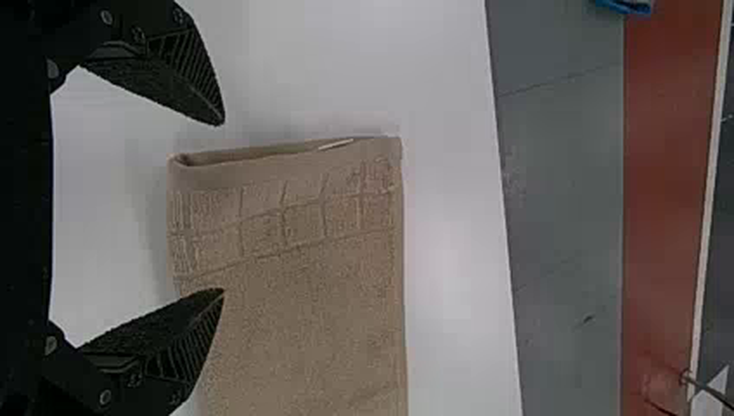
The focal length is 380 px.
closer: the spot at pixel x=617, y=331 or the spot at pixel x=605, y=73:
the spot at pixel x=605, y=73
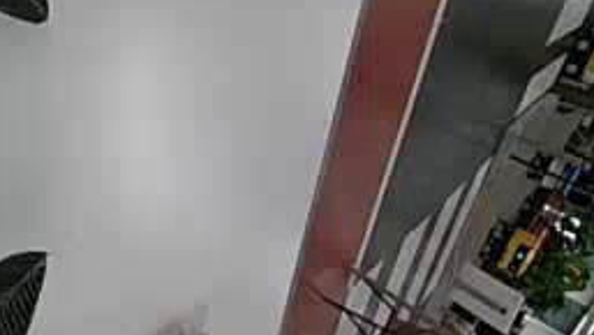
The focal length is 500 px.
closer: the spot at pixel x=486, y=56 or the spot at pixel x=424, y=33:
the spot at pixel x=424, y=33
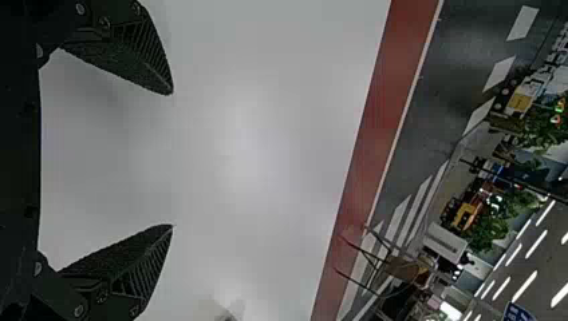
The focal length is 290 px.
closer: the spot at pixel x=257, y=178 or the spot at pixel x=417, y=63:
the spot at pixel x=257, y=178
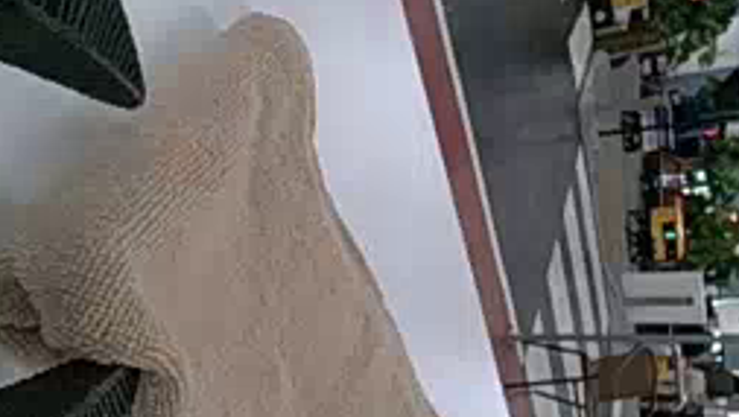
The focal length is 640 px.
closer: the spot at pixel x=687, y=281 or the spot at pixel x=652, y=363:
the spot at pixel x=652, y=363
